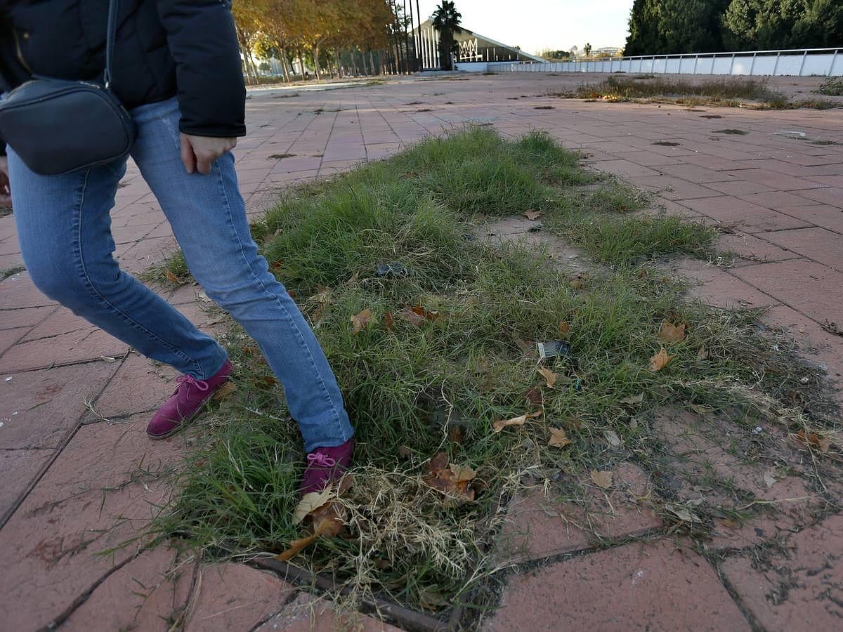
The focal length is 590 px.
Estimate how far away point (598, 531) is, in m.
1.070
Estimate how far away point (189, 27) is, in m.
0.929
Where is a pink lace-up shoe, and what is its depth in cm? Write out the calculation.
Pixel: (186, 402)
Endpoints: (148, 435), (230, 362)
Span in the image = sqrt((230 - 148)**2 + (435 - 362)**2) = 110 px
Actual span ~ 25.4 cm
Distance from the camera = focal length * actual span / span in the image = 590 * 25.4 / 110 = 136.2 cm
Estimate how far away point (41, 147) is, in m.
0.950
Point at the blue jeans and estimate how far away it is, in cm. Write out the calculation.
Pixel: (206, 252)
Endpoints: (10, 149), (352, 428)
Span in the image = sqrt((352 - 10)**2 + (428 - 149)**2) = 441 px
Actual span ~ 81.4 cm
Distance from the camera = focal length * actual span / span in the image = 590 * 81.4 / 441 = 108.9 cm
